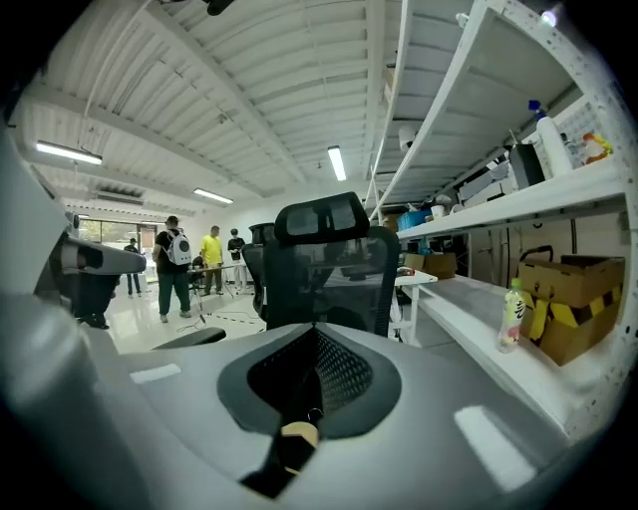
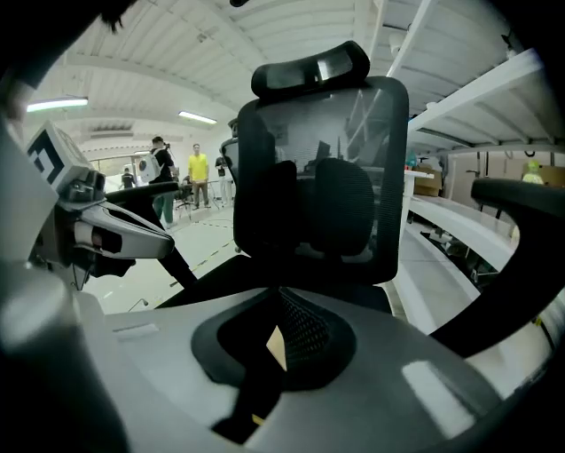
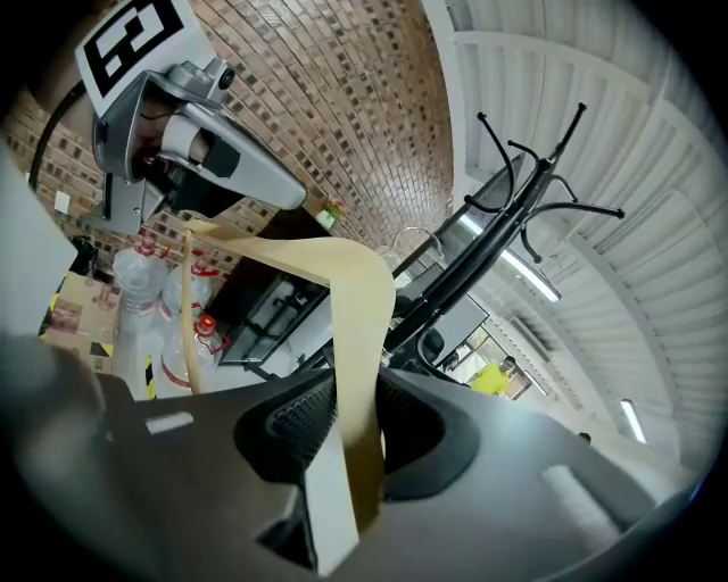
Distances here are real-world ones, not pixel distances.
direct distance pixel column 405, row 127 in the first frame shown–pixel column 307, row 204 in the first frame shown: 3.2 ft.
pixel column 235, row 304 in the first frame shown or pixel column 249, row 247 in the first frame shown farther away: Pixel column 235, row 304 in the first frame shown.
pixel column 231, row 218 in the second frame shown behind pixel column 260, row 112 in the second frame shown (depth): 6.2 ft.
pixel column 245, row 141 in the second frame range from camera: 1.2 ft.
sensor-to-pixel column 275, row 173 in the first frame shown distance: 10.0 ft.
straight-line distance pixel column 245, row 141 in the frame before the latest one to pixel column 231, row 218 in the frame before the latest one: 6.6 ft.
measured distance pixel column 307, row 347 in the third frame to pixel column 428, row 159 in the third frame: 5.9 ft.
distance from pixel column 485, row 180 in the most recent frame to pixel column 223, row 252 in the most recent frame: 7.8 ft.
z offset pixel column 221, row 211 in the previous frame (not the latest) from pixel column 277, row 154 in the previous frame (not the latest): 7.7 ft.
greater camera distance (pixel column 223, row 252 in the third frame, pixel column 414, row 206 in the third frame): Pixel column 414, row 206 in the third frame.
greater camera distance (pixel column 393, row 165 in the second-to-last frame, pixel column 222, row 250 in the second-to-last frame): Pixel column 222, row 250 in the second-to-last frame.
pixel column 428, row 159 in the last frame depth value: 3.7 ft.
